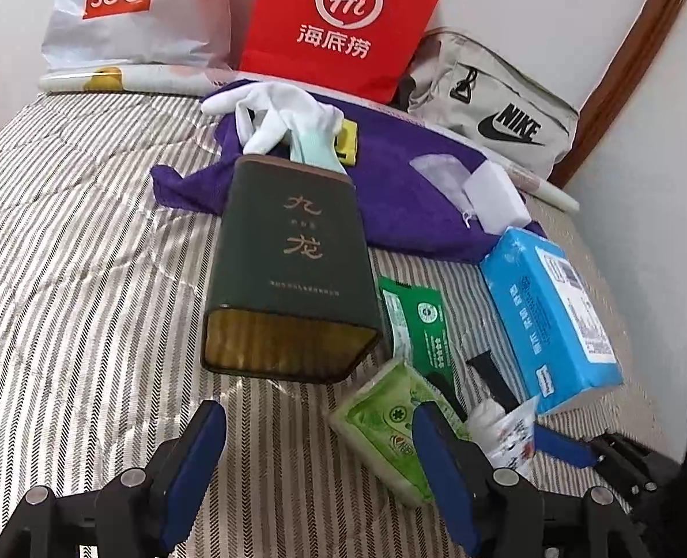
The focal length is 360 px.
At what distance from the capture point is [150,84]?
32.2 cm

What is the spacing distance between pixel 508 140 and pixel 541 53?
10.76 inches

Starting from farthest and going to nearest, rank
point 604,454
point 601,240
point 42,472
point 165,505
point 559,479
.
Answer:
point 601,240 → point 559,479 → point 604,454 → point 42,472 → point 165,505

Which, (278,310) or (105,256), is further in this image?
(105,256)

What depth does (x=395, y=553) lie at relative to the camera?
0.474 feet

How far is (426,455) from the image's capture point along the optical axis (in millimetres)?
95

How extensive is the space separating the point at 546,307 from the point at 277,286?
210 millimetres

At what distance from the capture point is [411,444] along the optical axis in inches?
6.48

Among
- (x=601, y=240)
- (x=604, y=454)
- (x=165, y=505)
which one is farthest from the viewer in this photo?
(x=601, y=240)

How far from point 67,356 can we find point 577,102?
3.123ft

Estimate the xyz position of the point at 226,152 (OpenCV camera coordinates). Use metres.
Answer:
(-0.086, -0.097, 0.244)

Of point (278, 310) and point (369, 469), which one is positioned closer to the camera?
point (278, 310)

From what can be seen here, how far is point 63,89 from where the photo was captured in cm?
28.3

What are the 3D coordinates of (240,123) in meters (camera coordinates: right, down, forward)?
(-0.079, -0.126, 0.255)

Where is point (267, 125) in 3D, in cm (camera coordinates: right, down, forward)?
(-5.7, -12.0, 25.2)

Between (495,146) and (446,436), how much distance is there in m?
0.530

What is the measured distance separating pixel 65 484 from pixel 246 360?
4.56 inches

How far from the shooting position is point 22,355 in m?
0.132

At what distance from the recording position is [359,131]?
1.316 feet

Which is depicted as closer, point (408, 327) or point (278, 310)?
point (278, 310)

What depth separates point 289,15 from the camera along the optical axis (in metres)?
0.359

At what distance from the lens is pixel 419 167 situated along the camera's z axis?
40.5 cm

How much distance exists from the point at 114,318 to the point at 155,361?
3.9 cm
